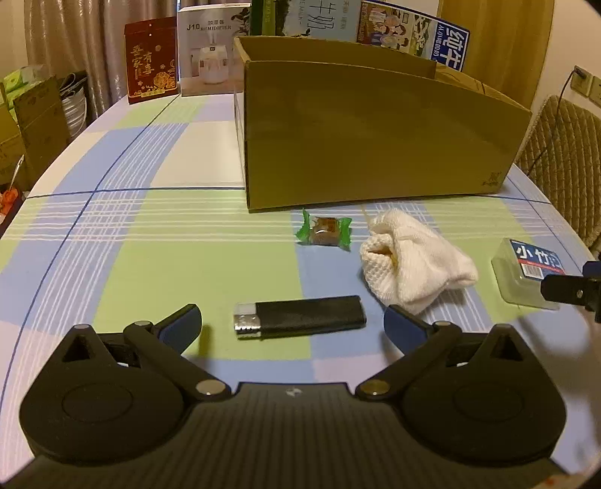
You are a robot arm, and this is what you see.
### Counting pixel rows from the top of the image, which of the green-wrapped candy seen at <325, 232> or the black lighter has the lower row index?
The green-wrapped candy

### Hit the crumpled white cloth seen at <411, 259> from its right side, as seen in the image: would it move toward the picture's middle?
Yes

